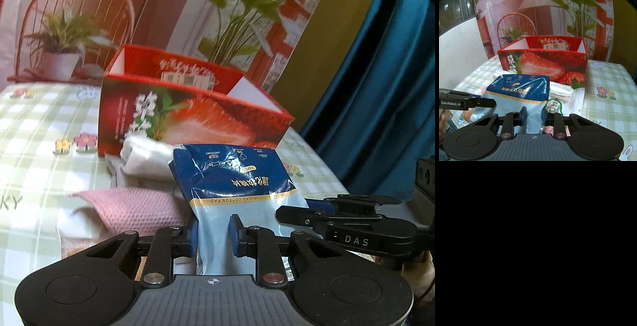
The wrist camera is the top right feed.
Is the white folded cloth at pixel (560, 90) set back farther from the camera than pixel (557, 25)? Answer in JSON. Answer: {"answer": false}
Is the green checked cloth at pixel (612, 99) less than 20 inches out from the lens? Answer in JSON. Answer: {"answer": true}
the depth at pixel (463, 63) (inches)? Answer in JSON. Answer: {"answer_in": 36.4}
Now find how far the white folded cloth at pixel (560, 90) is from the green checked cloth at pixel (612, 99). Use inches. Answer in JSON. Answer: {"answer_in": 7.8}
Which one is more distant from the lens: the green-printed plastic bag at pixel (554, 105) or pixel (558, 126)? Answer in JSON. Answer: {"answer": "green-printed plastic bag at pixel (554, 105)"}
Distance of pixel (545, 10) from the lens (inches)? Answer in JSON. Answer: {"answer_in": 17.2}
